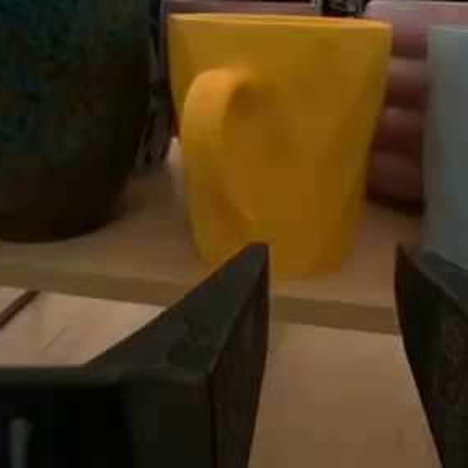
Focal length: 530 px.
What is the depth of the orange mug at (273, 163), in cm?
19.9
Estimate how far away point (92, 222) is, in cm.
24.1
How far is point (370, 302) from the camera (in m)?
0.204
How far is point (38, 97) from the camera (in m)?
0.200
